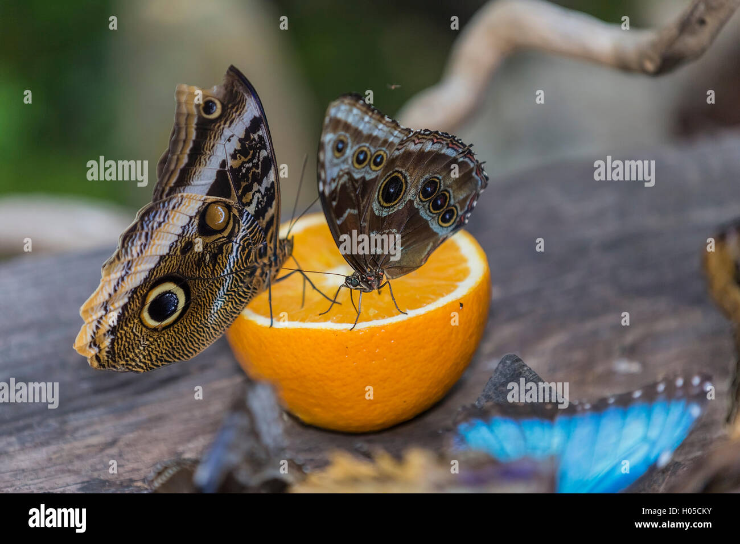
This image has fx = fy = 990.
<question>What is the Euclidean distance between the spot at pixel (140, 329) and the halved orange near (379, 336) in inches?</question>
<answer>roughly 2.9 inches</answer>
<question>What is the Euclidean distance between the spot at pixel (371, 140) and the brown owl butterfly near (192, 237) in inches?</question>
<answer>roughly 2.5 inches</answer>
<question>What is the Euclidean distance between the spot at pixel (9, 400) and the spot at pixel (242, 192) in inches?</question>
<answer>roughly 4.4 inches</answer>
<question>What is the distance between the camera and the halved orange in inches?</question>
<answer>roughly 11.4 inches</answer>
